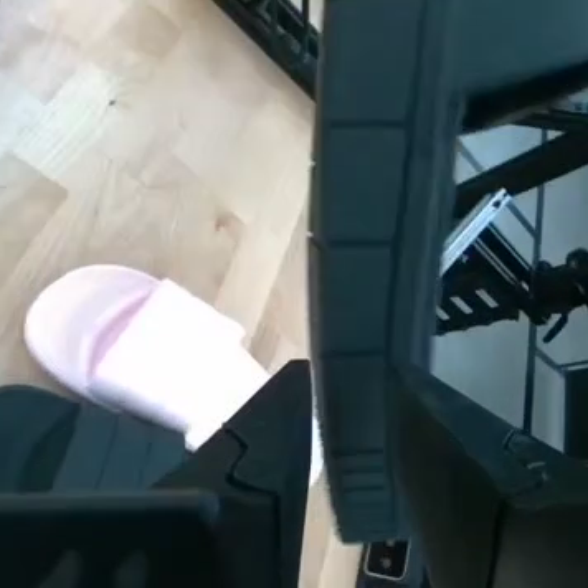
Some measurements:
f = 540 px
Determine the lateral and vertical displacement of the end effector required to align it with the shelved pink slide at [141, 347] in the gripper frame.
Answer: left: 4.7 inches / down: 3.7 inches
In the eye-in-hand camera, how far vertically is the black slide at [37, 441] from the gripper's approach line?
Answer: down: 5.3 inches
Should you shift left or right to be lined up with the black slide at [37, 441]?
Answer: left
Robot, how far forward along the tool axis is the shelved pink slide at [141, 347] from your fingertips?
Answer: 8.6 inches
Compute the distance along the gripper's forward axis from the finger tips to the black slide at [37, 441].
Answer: 6.7 inches
